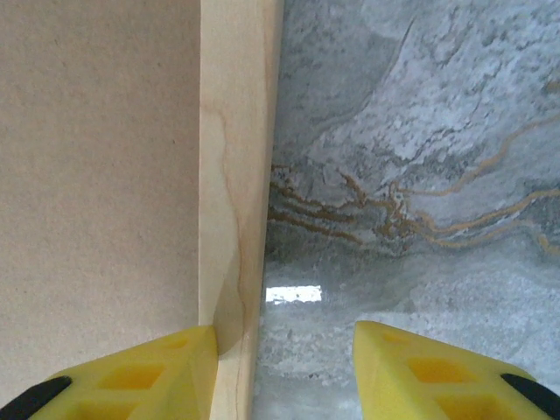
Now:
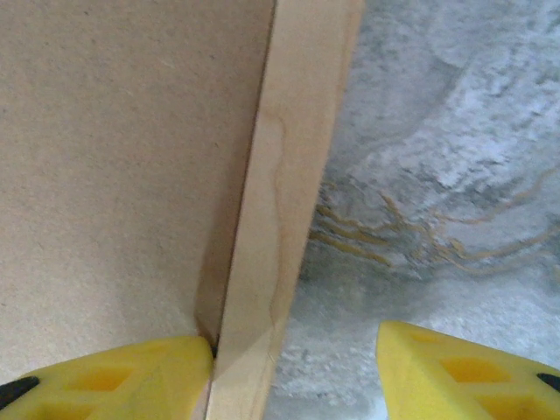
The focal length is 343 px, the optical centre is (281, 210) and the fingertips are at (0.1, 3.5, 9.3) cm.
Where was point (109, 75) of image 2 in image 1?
[80, 90]
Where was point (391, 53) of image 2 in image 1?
[328, 35]
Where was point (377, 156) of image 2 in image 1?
[330, 135]
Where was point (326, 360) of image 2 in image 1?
[312, 339]
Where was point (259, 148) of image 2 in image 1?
[204, 140]
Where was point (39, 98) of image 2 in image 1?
[30, 115]
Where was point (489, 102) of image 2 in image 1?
[436, 70]
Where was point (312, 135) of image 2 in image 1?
[249, 123]
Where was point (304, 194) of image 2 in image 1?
[250, 179]
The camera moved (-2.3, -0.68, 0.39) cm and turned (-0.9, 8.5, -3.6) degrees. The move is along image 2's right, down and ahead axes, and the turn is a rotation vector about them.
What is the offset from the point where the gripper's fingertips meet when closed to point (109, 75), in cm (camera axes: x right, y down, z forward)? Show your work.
Same point in image 1: (80, 90)
Lens distortion: small
Without the rotation = (80, 90) rotated by (0.9, -8.5, 3.6) degrees = (12, 55)
Parallax in x = 12 − 109 = -97 px
Pixels from centre = 12 − 281 = -269 px
Depth = (focal length × move right − pixels from centre × move ahead) / parallax = (343 × (-2.3) − (-269) × 0.39) / (-97) = (-788.9 − (-104.91)) / (-97) = -683.99 / (-97) = 7.1 cm
Right of the camera = (x − centre x) × depth / focal length = (109 − 281) × 7.1 / 343 = -3.6 cm
Down from the camera = (y − centre y) × depth / focal length = (75 − 210) × 7.1 / 343 = -2.8 cm
Offset = (right, down, depth) − fingertips = (-3.6, -2.8, 7.1) − (0.1, 3.5, 9.3) = (-3.7, -6.3, -2.2) cm
Between the fingers? no
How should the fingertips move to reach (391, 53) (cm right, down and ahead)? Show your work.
Same point in image 1: (328, 35)
Lens distortion: small
Without the rotation = (328, 35) rotated by (0.9, -8.5, 3.6) degrees = (288, 32)
Parallax in x = 288 − 391 = -103 px
Pixels from centre = 288 − 281 = 7 px
Depth = (focal length × move right − pixels from centre × move ahead) / parallax = (343 × (-2.3) − 7 × 0.39) / (-103) = (-788.9 − 2.73) / (-103) = -791.63 / (-103) = 7.7 cm
Right of the camera = (x − centre x) × depth / focal length = (391 − 281) × 7.7 / 343 = 2.5 cm
Down from the camera = (y − centre y) × depth / focal length = (53 − 210) × 7.7 / 343 = -3.5 cm
Offset = (right, down, depth) − fingertips = (2.5, -3.5, 7.7) − (0.1, 3.5, 9.3) = (2.4, -7.0, -1.6) cm
Between the fingers? no
